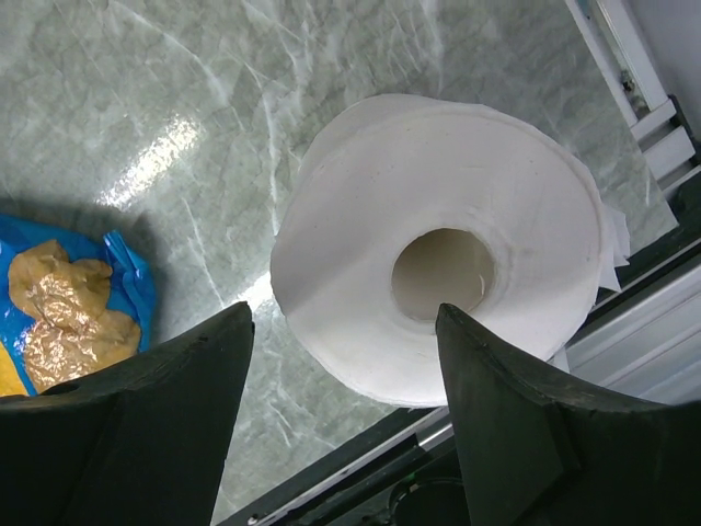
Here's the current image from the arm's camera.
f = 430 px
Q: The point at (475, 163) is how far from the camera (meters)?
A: 0.130
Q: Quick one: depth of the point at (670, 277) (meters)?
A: 0.271
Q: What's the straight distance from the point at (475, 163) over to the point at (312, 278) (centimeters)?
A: 6.2
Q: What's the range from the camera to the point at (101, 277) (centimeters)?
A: 21.4
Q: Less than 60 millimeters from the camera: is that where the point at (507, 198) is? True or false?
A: False
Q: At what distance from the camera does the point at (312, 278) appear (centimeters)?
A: 14.0
